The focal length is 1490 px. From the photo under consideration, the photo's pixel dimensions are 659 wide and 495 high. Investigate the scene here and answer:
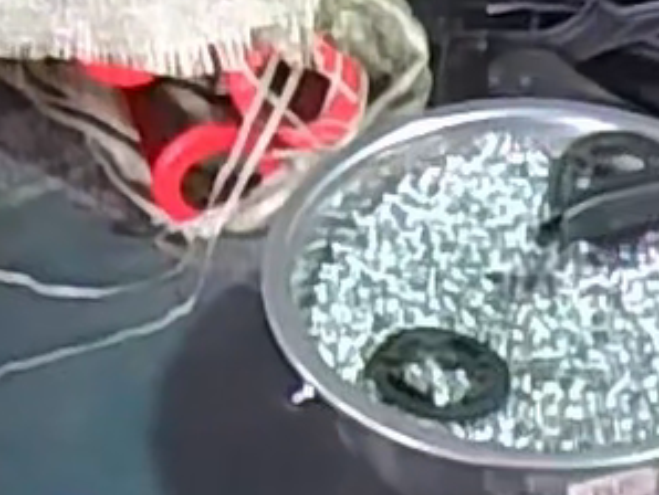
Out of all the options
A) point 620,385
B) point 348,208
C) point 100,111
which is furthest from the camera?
point 100,111

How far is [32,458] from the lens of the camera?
54.1cm

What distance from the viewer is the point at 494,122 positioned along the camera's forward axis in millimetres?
592

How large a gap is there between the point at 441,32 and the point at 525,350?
0.579 feet

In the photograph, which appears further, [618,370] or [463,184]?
[463,184]

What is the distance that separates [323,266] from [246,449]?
2.88 inches

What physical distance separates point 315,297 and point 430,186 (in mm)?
70

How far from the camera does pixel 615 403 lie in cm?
50.0

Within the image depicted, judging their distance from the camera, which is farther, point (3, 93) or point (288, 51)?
point (3, 93)

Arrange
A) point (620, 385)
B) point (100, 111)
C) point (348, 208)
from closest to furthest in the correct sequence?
point (620, 385) → point (348, 208) → point (100, 111)

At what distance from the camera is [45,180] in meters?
0.656

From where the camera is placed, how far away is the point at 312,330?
526mm

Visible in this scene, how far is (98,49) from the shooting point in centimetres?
62.1

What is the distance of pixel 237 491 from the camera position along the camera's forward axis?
0.534 metres

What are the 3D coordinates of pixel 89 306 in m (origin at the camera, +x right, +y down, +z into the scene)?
(-0.095, 0.023, 0.596)

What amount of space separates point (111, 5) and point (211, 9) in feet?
0.170

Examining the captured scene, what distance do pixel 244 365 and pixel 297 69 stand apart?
11.6cm

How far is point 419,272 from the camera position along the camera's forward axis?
55.1cm

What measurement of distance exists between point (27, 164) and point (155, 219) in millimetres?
70

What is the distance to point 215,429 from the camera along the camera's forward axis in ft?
1.820

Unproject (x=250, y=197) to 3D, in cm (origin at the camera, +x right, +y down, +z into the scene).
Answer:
(-3.2, -2.1, 61.8)

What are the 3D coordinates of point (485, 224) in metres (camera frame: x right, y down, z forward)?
(0.059, -0.009, 0.563)

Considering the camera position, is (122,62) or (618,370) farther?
(122,62)
